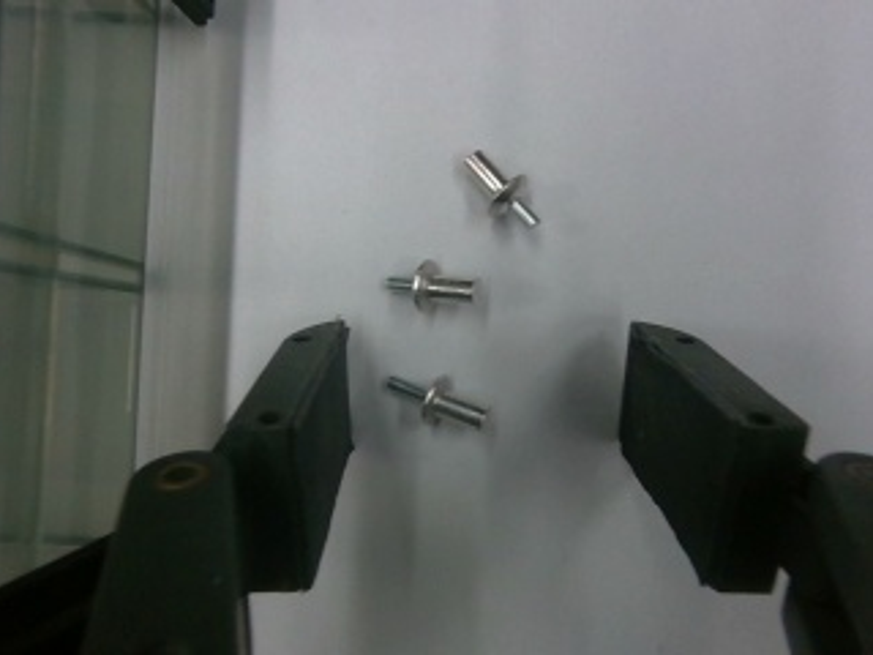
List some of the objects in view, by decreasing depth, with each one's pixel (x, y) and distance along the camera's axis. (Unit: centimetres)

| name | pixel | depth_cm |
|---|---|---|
| silver metal pin | [437, 402] | 10.5 |
| silver metal pin | [426, 287] | 10.3 |
| silver metal pin | [503, 195] | 10.2 |

